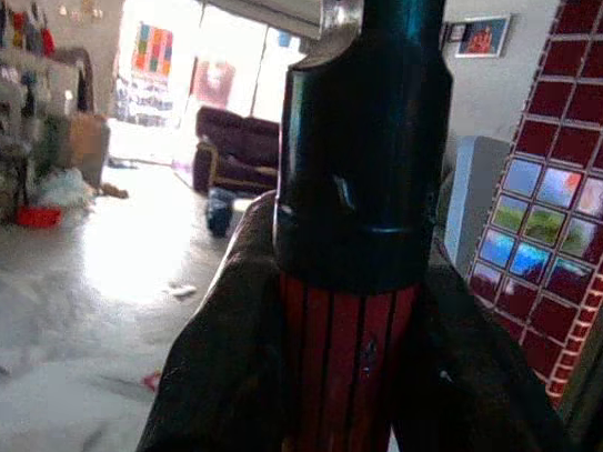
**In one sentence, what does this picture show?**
It shows a red and black object held up close in my gripper, with a bright room containing a dark sofa and dark red tiles in the background.

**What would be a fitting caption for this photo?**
Red and black object gripped in a living room

**What distance is there between the surface at (594, 86) and the surface at (528, 156) (cm)?**
10.9 cm

**So which is further, the surface at (528, 156) or the surface at (464, 312)?**
the surface at (528, 156)

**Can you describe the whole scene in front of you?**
My gripper is holding an object with a dark, shiny upper part and a red, ridged lower part close to the camera. Behind it is a room with a pale, glossy floor, a dark sofa and bright openings at the far end, with cluttered shelves on the left. On the right, dark red tiles cover a surface, and a framed picture hangs on the wall.

**What's the 3D distance the red handle near (348, 391) to the surface at (602, 222) (cm)?**
56.9 cm

**dist the surface at (378, 422) to the surface at (506, 200) (cm)?**
62.5 cm

